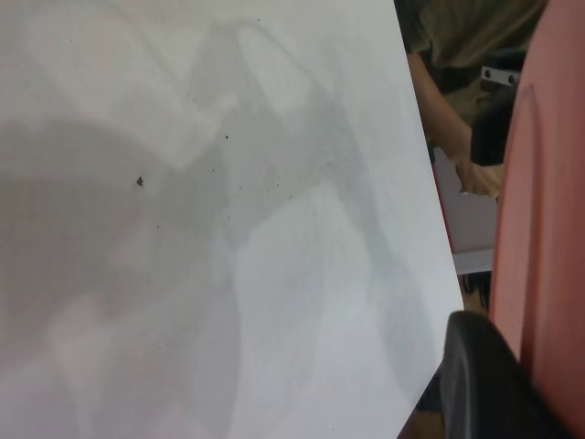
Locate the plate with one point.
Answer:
(548, 228)

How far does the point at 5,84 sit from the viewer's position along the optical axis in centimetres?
13.0

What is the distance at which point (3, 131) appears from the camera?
129 millimetres
